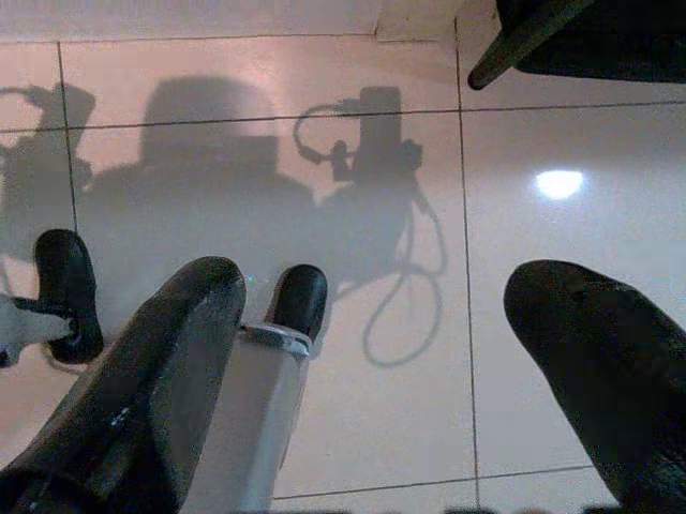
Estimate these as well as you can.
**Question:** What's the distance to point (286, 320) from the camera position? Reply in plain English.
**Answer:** That's 61.3 centimeters.

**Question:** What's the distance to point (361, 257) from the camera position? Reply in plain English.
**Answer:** That's 64.5 centimeters.

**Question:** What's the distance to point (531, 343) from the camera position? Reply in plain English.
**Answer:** That's 9.5 centimeters.

